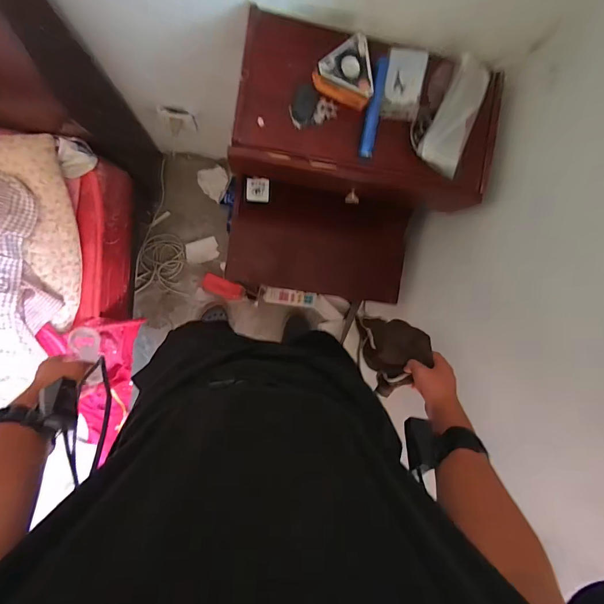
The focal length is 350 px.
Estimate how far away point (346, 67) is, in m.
0.51
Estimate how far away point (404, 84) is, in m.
0.55
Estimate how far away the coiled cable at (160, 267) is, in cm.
117.9
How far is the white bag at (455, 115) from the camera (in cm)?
55.6
